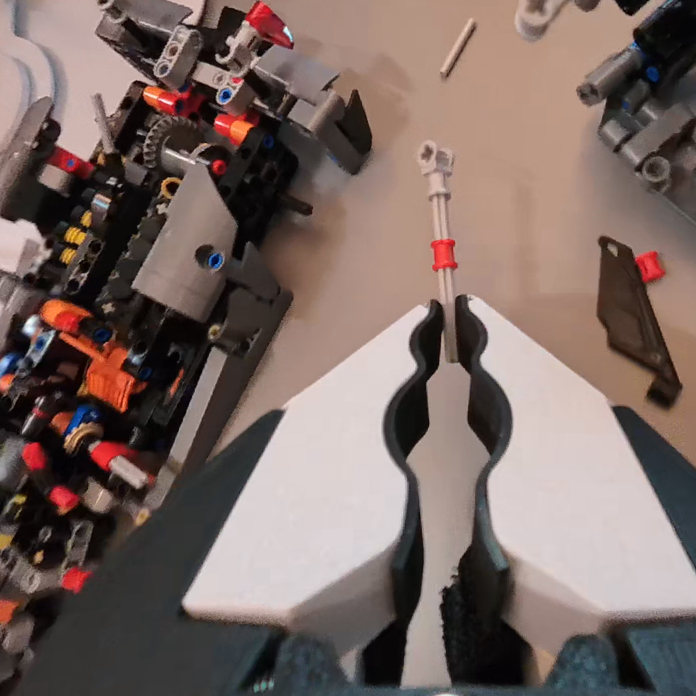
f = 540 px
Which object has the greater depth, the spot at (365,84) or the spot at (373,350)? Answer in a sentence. I think the spot at (365,84).
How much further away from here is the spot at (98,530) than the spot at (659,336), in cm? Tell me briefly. 7.9 centimeters behind.
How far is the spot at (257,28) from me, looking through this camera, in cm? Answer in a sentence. The depth is 18.4 centimeters.
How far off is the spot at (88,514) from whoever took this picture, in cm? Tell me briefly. Looks like 22.5 centimeters.
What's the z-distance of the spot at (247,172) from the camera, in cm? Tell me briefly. About 20.7 centimeters.
